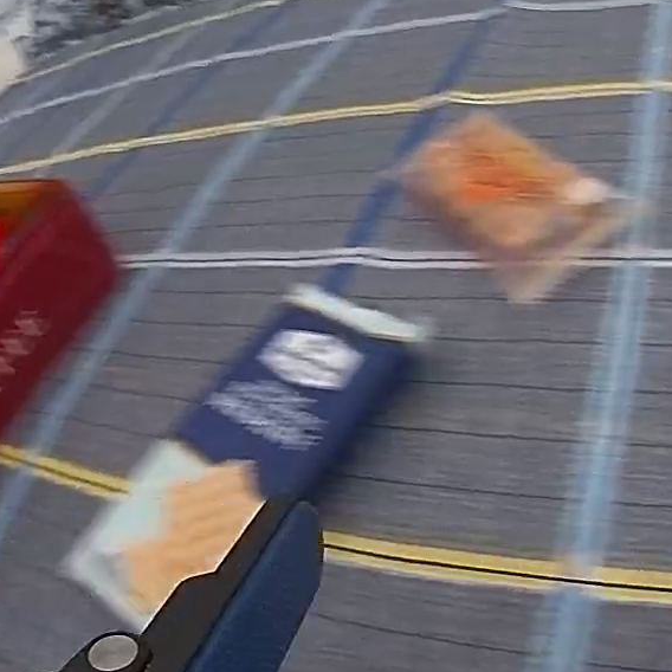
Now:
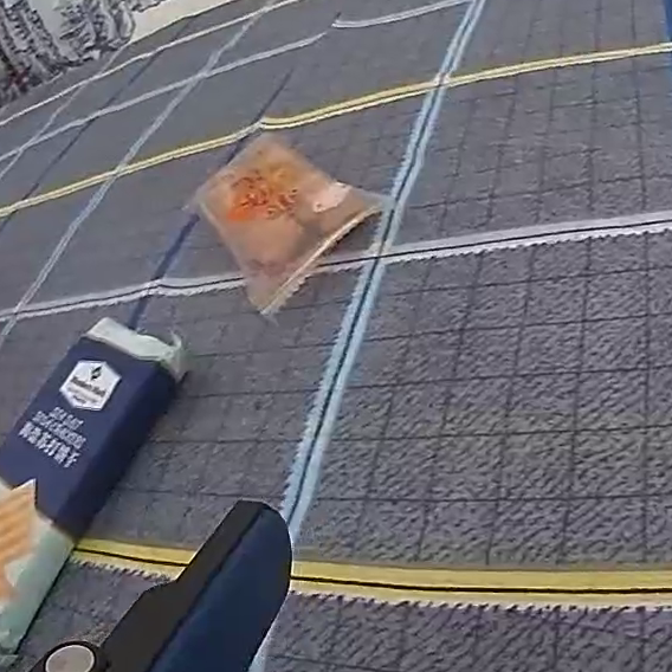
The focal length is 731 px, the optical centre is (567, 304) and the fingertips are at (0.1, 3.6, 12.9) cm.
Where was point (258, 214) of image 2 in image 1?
[497, 198]
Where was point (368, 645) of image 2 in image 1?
out of view
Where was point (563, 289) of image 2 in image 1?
out of view
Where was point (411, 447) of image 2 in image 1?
out of view
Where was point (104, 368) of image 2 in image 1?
[332, 342]
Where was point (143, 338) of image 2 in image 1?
[370, 313]
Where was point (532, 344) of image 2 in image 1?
out of view
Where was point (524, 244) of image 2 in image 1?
out of view
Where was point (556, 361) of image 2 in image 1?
out of view
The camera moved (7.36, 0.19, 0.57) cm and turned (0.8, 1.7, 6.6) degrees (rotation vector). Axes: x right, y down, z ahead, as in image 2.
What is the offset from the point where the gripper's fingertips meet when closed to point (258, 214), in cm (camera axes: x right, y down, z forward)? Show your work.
Same point in image 1: (497, 198)
Lens distortion: too large to triangulate
Estimated depth ~ 23.7 cm
Right of the camera ~ -10.7 cm
Down from the camera ~ -3.1 cm
From the fingertips = (right, down, depth) - fingertips = (-10.7, -3.1, 23.7) - (0.1, 3.6, 12.9) = (-10.8, -6.7, 10.8) cm
Between the fingers? no
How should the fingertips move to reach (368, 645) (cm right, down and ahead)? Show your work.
Same point in image 1: out of view, so can't triangulate
Estimated depth ~ 13.6 cm
Right of the camera ~ -4.1 cm
Down from the camera ~ 7.1 cm
From the fingertips = (right, down, depth) - fingertips = (-4.1, 7.1, 13.6) - (0.1, 3.6, 12.9) = (-4.2, 3.5, 0.7) cm
Between the fingers? no
